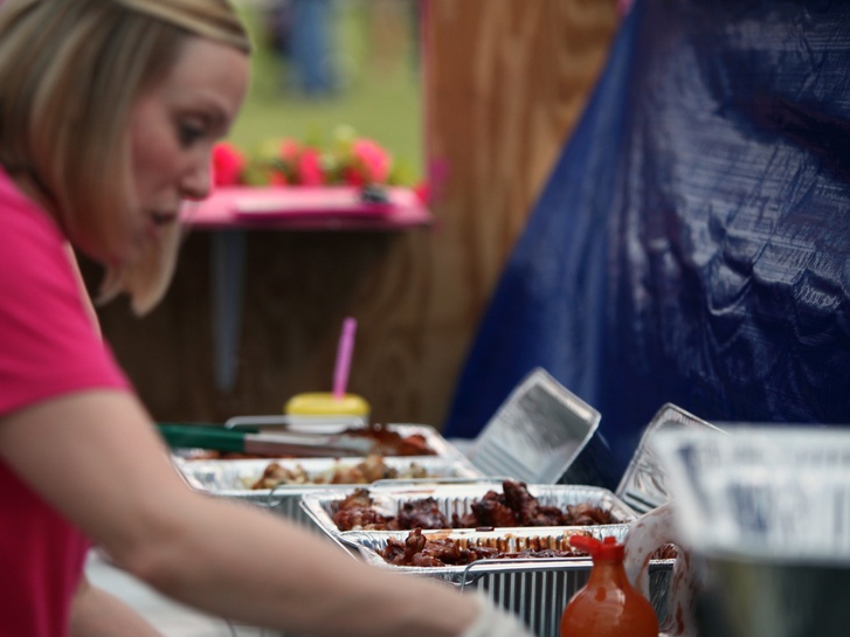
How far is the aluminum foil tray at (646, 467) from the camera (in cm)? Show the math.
Edges: (695, 415), (625, 504)
Physical size ≈ 22.9 cm
Apparent size = √((695 - 625)² + (504 - 415)²) = 113 px
Focal length ≈ 2720 px
Depth = focal length × physical size / apparent size = 2720 × 22.9 / 113 = 551.2 cm
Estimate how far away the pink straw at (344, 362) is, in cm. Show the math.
Edges: (350, 316), (337, 398)
Physical size ≈ 24.4 cm
Apparent size = √((350 - 337)² + (398 - 316)²) = 83 px
Depth = focal length × physical size / apparent size = 2720 × 24.4 / 83 = 799.6 cm
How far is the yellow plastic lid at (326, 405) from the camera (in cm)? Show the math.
Edges: (285, 405), (369, 406)
Physical size ≈ 25.8 cm
Apparent size = √((369 - 285)² + (406 - 405)²) = 84 px
Depth = focal length × physical size / apparent size = 2720 × 25.8 / 84 = 835.4 cm
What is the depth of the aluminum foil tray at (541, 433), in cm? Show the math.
Edges: (561, 384), (488, 477)
Physical size ≈ 28.9 cm
Apparent size = √((561 - 488)² + (477 - 384)²) = 118 px
Depth = focal length × physical size / apparent size = 2720 × 28.9 / 118 = 666.2 cm
